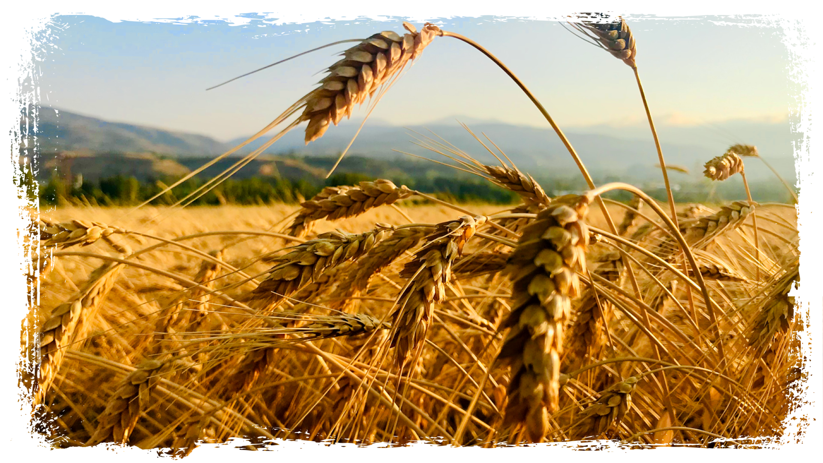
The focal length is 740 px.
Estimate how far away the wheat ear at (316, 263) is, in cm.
40.3
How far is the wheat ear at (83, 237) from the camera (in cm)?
45.8
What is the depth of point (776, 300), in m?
0.411
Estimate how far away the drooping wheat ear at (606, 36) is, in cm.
50.1
